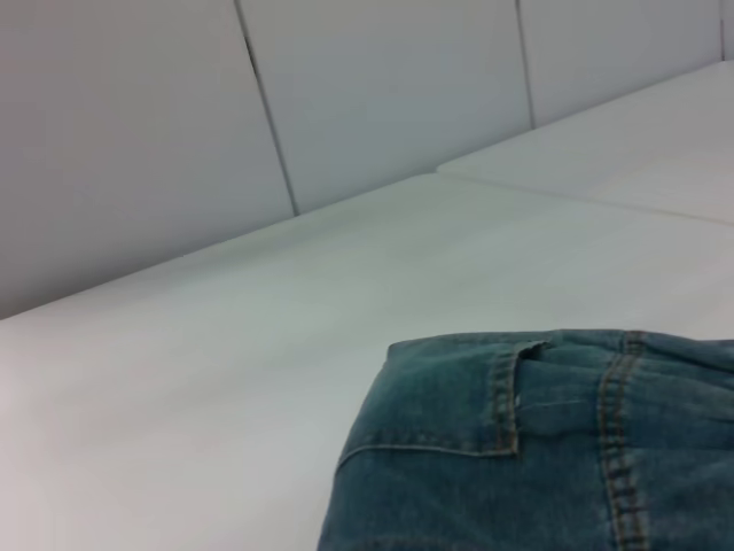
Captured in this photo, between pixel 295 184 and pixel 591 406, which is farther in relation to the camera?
pixel 295 184

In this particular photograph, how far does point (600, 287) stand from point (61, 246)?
60.9 centimetres

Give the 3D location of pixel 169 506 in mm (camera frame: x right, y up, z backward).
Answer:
(-112, -126, -383)

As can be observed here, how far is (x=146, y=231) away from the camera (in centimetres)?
84.8

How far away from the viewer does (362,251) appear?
0.716 metres

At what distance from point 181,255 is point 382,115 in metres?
0.324

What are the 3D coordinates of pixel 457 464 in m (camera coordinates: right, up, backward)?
(0.033, -0.074, -0.277)

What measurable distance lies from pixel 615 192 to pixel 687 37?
0.593 metres

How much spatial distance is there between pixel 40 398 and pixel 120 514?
8.32 inches

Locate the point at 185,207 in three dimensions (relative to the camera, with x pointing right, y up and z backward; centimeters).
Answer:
(-23.3, 8.6, -85.9)

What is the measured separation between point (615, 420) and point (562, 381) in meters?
0.028

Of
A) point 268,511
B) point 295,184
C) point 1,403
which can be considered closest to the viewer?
point 268,511

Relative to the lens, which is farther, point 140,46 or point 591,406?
point 140,46

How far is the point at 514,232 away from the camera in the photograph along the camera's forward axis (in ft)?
2.177

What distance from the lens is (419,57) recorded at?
94.2 cm

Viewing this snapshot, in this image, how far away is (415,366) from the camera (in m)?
0.341

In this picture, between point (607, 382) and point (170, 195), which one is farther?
point (170, 195)

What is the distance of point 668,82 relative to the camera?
3.743 feet

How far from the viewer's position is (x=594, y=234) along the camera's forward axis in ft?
2.003

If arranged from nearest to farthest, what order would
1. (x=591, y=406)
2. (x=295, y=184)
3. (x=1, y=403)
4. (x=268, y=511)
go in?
(x=591, y=406), (x=268, y=511), (x=1, y=403), (x=295, y=184)

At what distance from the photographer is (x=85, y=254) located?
82.5 centimetres

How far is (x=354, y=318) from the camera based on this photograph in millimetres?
562
